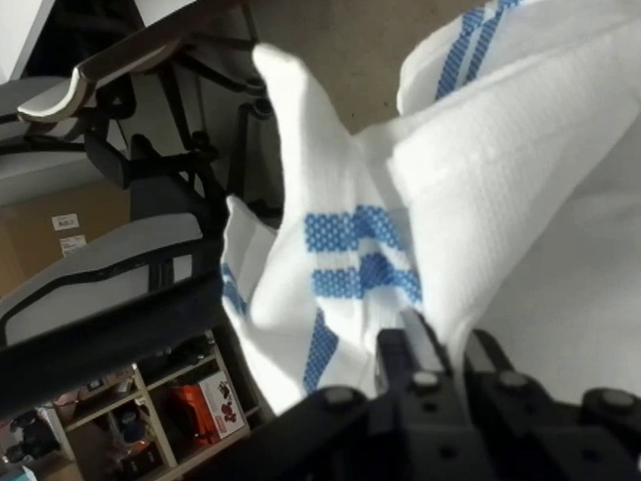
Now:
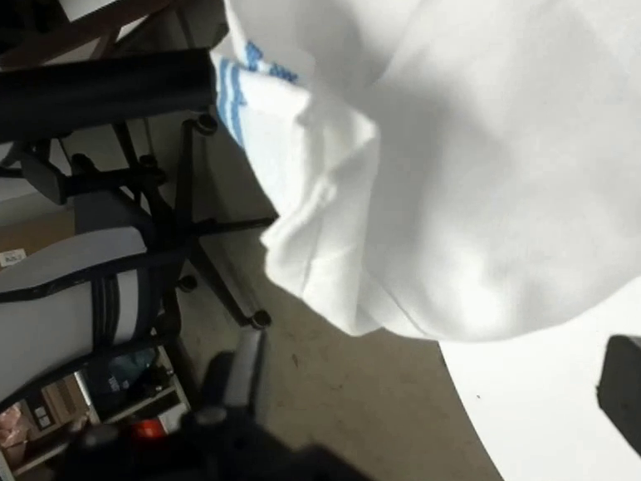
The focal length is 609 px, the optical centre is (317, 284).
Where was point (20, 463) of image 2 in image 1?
[71, 420]
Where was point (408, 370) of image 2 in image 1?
hidden
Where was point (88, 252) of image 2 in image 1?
[148, 237]
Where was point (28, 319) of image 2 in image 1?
[91, 298]
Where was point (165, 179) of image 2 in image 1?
[217, 156]
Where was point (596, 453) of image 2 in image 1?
out of view
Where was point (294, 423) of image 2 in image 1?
hidden
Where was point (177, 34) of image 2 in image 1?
[239, 20]
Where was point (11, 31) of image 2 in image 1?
[81, 16]
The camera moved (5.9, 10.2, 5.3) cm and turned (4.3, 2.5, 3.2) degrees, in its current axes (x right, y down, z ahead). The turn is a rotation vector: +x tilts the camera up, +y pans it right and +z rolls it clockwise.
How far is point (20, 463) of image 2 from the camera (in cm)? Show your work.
Same point in image 1: (71, 420)
Lens distortion: small
Without the rotation = (71, 420) rotated by (-4.3, -2.5, -3.2) degrees = (44, 487)
Shift in x = 44 - 20 = 24 px
Pixels from centre = 44 - 317 = -273 px
Depth = (focal length * move right - pixels from centre * move ahead) / shift = (609 * 5.9 - (-273) * 5.3) / 24 = (3593.1 - (-1446.9)) / 24 = 5040 / 24 = 210.0 cm
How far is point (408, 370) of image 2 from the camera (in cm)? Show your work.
Same point in image 1: hidden, so can't triangulate
Estimated depth ~ 167.0 cm
